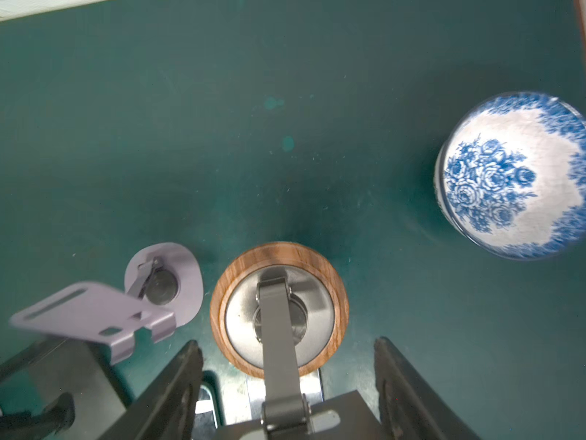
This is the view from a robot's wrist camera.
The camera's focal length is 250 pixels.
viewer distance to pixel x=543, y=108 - 19 centimeters
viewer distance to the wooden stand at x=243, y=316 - 16 centimeters
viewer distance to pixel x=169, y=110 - 26 centimeters
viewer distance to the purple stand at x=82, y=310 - 16 centimeters
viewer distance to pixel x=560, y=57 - 24 centimeters
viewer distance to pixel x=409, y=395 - 6 centimeters
